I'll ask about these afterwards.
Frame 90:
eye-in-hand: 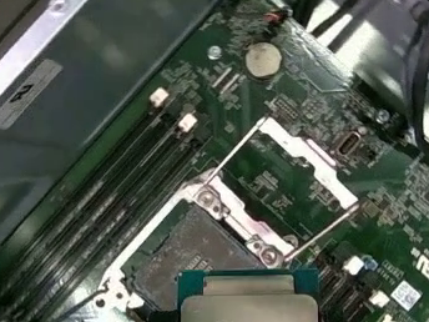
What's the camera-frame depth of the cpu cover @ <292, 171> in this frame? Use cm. Approximately 27.7 centimeters.
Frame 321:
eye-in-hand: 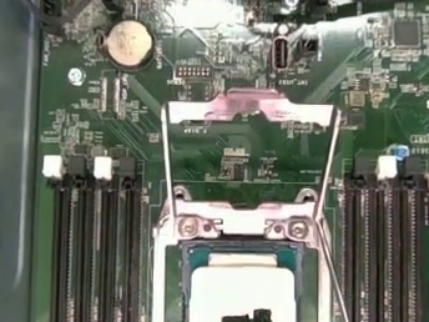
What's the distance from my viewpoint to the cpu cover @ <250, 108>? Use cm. I'd estimate 20.9 centimeters.
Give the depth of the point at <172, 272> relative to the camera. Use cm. About 21.4 centimeters from the camera.
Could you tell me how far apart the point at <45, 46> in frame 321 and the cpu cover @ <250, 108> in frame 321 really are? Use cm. It comes to 9.5 centimeters.
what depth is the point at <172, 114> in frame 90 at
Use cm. It's about 26.1 centimeters away.
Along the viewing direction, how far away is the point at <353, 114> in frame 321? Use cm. 21.6 centimeters or so.
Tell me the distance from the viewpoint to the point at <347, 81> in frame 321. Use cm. Roughly 21.7 centimeters.
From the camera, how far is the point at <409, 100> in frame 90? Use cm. Roughly 23.4 centimeters.
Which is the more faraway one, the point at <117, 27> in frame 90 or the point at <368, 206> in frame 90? Looks like the point at <368, 206> in frame 90.
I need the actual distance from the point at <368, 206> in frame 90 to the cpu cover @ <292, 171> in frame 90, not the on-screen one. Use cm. 4.6 centimeters
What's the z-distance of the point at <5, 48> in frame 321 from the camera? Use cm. 19.1 centimeters.
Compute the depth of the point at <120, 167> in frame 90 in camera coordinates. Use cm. About 27.5 centimeters from the camera.
